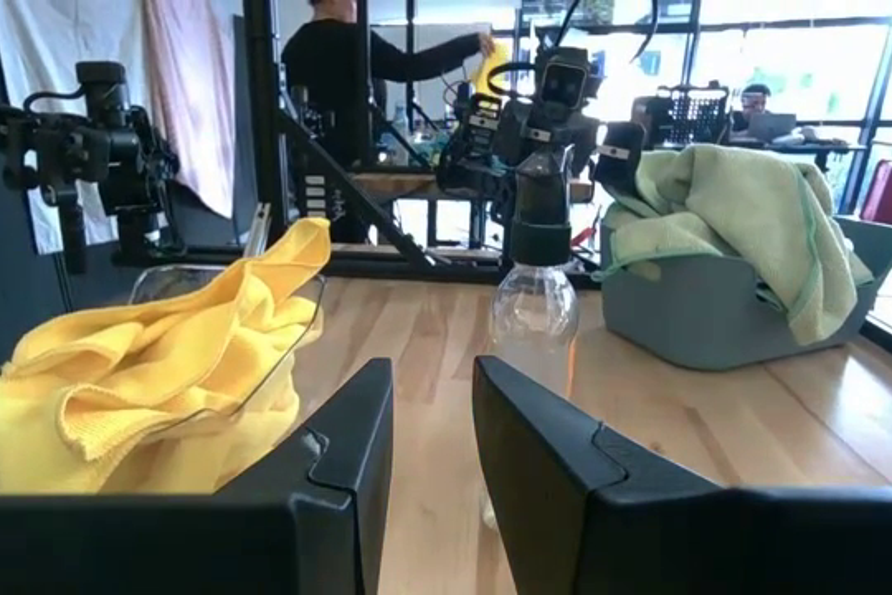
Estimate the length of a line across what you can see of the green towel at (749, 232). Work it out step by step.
Actual size ≈ 22.7 cm
Opposite edges: (639, 192), (870, 277)
Size in pixels = √((870 − 639)² + (277 − 192)²) = 246 px
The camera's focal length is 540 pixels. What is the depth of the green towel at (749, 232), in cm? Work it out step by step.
Depth = focal length × actual size / size in pixels = 540 × 22.7 / 246 = 49.8 cm
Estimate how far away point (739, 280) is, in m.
0.463
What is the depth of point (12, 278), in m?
2.455
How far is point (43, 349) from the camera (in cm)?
28.8
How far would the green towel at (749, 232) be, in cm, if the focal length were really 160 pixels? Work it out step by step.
Depth = focal length × actual size / size in pixels = 160 × 22.7 / 246 = 14.8 cm
